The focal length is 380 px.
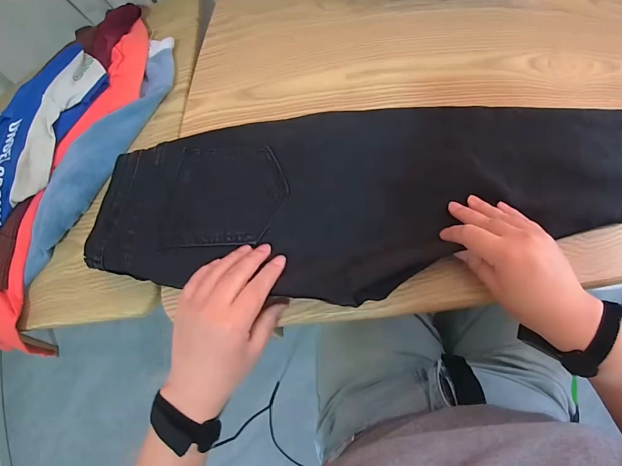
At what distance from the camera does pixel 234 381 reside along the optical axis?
29.2 centimetres

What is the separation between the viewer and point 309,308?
0.340m

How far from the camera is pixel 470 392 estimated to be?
0.363 meters

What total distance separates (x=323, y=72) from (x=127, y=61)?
1.091 ft

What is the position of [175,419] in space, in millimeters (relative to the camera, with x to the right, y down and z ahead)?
(-117, 148, 271)

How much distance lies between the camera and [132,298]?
1.298 feet

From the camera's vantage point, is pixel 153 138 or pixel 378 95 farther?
pixel 153 138

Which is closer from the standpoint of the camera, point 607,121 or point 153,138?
point 607,121

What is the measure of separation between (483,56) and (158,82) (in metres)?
0.433

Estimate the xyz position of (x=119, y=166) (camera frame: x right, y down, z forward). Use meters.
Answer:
(-0.229, -0.078, 0.405)

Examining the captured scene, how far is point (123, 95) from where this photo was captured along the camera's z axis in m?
0.474

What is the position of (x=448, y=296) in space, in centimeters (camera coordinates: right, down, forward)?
(12.0, 5.7, 31.8)

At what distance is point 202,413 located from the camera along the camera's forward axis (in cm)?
28.0

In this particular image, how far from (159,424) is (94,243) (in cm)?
20.3

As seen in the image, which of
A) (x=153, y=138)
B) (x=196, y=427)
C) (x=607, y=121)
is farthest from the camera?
(x=153, y=138)

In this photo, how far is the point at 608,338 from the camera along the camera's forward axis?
0.719ft

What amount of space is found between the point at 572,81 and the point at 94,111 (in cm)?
64.1

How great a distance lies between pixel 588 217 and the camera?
298mm

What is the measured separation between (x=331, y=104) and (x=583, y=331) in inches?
12.98

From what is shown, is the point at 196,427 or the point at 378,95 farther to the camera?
the point at 378,95

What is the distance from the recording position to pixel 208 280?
0.316 metres

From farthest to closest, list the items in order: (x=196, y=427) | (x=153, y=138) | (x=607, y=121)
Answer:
1. (x=153, y=138)
2. (x=607, y=121)
3. (x=196, y=427)

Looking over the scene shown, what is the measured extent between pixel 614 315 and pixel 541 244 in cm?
8.9
